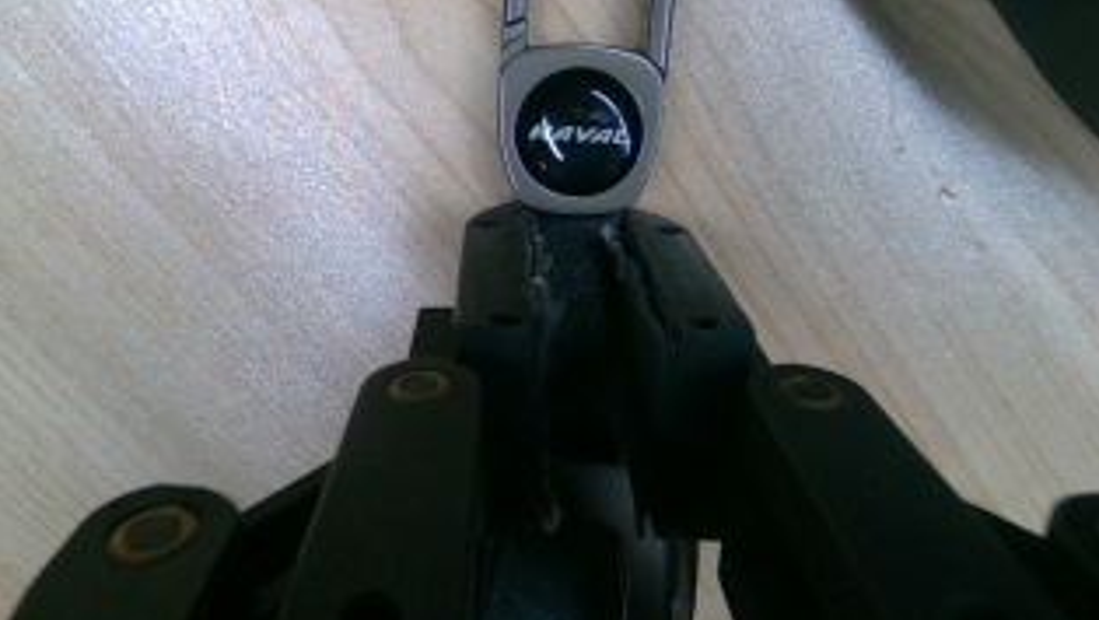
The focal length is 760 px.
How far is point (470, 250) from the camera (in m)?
0.084
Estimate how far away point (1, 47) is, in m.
0.101
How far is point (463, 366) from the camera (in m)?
0.074
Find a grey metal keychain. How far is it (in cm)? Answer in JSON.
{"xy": [582, 89], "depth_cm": 8.0}
